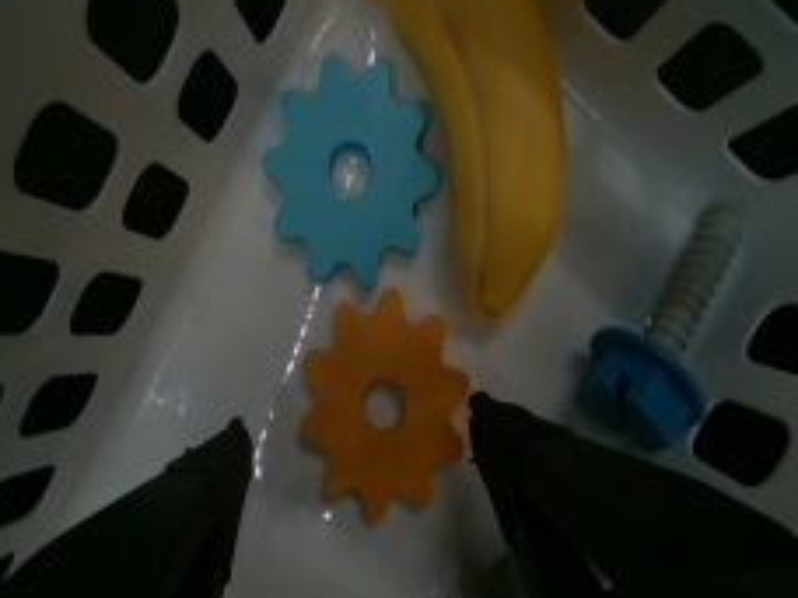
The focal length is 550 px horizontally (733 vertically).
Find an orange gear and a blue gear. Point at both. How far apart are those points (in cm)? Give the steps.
Orange gear: at (383, 466), depth ≈ 17.0 cm
Blue gear: at (362, 117), depth ≈ 16.5 cm
Difference across the image ≈ 8.0 cm
Depth difference = 17.0 - 16.5 = 0.5 cm
Total distance = √(difference across the image² + depth difference²) = √(8.0² + 0.5²) = 8.0 cm
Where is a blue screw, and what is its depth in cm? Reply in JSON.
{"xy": [638, 386], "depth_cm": 14.4}
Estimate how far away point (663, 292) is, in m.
0.164
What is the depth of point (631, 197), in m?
0.166
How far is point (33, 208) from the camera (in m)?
0.105
